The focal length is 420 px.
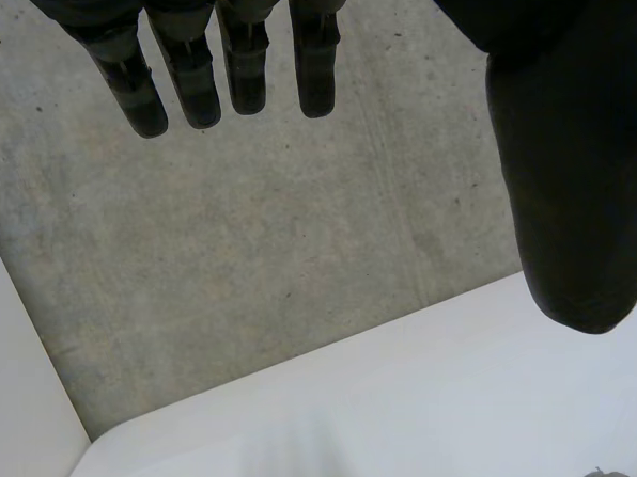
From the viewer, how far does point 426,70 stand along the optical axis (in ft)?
2.122

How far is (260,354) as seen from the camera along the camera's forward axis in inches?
26.32

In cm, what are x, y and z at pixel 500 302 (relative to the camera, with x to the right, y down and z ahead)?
(27.5, 9.7, 62.5)

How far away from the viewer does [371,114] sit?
0.644m

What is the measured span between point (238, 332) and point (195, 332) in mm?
67

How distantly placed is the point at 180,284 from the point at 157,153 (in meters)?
0.197

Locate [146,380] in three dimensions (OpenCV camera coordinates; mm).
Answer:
(-266, 221, 651)

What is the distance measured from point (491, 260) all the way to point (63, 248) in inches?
26.32

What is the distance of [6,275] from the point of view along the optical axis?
600mm

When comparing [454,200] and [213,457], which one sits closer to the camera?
[213,457]

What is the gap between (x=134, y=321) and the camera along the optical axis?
638 mm

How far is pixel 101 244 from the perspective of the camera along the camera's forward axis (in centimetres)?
61.7

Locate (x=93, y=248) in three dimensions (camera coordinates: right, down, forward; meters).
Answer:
(-0.329, 0.014, 0.616)

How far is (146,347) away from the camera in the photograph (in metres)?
0.645

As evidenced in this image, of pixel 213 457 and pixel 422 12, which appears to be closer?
pixel 213 457

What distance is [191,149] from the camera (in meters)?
0.615

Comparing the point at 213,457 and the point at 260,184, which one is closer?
the point at 213,457

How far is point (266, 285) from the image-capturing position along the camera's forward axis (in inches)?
25.82

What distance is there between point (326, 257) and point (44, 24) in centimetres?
50.1

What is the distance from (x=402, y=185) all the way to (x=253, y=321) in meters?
0.319

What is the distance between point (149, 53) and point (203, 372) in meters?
0.479
